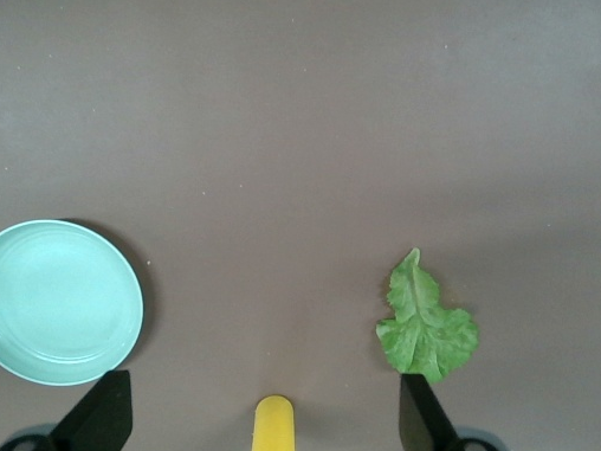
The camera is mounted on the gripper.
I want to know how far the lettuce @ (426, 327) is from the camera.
Around 0.556 m
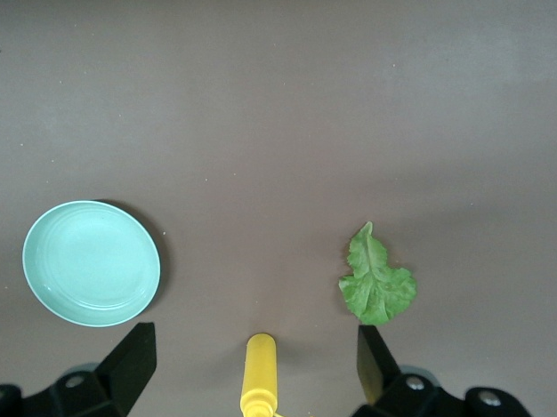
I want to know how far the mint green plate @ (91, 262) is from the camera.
Around 0.530 m
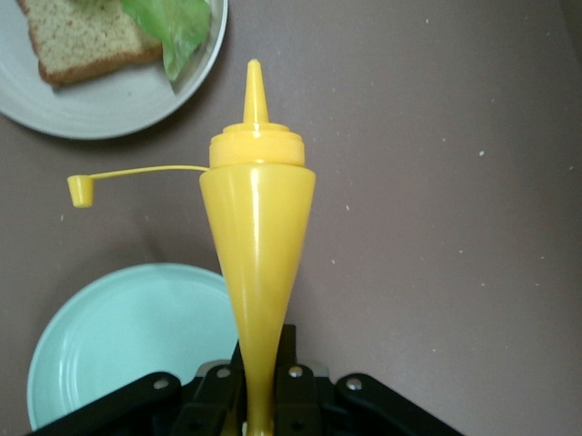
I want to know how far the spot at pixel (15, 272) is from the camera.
Around 0.275 m
